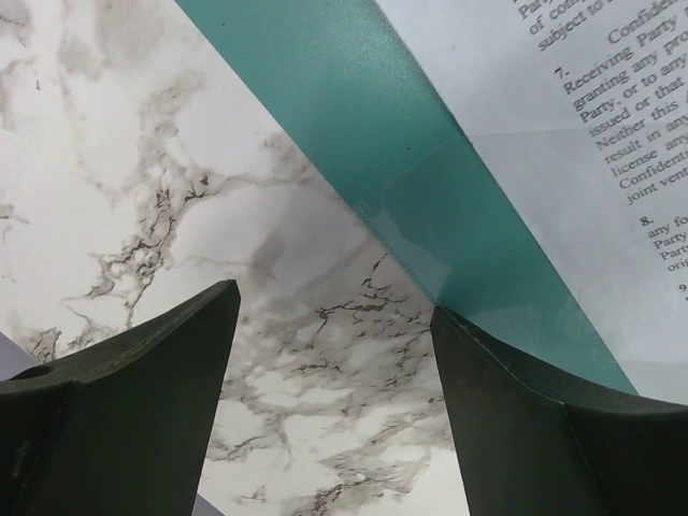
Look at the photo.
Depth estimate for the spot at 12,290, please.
Around 21.3 cm

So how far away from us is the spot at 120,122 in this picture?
Around 14.6 cm

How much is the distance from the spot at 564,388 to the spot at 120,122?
Around 15.6 cm

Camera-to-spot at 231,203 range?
Around 15.1 cm

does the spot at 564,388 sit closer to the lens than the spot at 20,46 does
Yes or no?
Yes

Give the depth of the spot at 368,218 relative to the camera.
Around 14.0 cm

